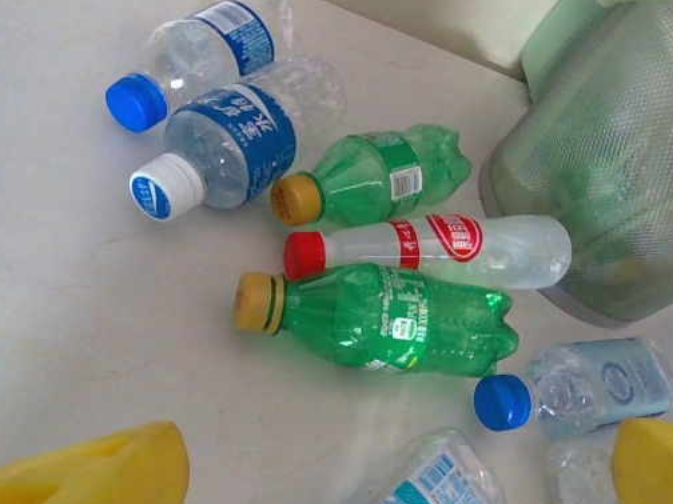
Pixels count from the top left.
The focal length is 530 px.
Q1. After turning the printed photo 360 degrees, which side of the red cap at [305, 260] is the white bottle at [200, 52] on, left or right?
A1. Left

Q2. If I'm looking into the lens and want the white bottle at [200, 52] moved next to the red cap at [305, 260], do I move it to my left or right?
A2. Left

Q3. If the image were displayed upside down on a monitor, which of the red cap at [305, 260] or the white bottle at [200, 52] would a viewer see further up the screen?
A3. The red cap

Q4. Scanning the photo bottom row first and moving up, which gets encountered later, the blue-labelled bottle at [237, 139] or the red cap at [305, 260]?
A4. The blue-labelled bottle

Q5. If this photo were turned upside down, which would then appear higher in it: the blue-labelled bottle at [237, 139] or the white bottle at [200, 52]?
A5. The blue-labelled bottle

